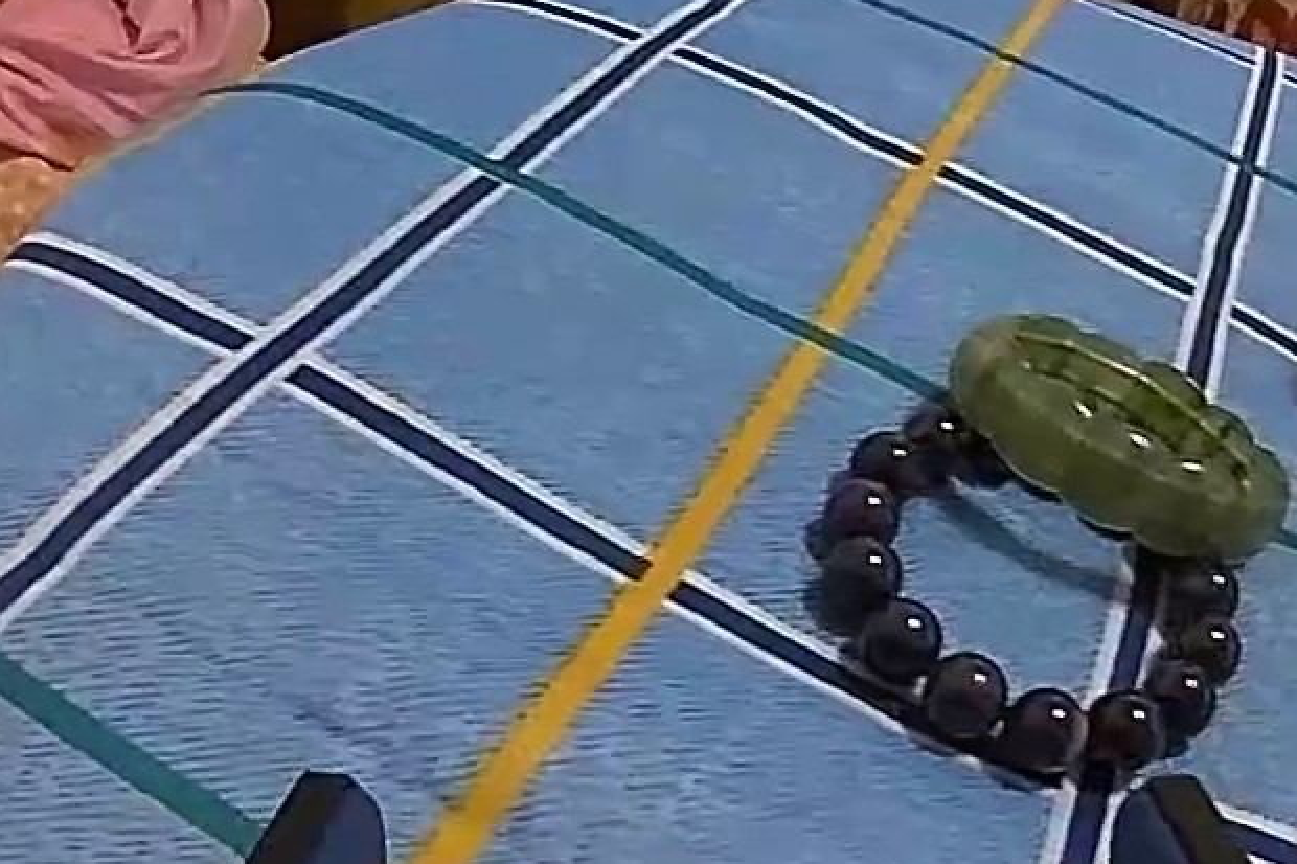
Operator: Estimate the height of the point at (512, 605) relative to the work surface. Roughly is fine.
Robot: About 0 inches
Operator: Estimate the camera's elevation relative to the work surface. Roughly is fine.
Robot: About 6 inches
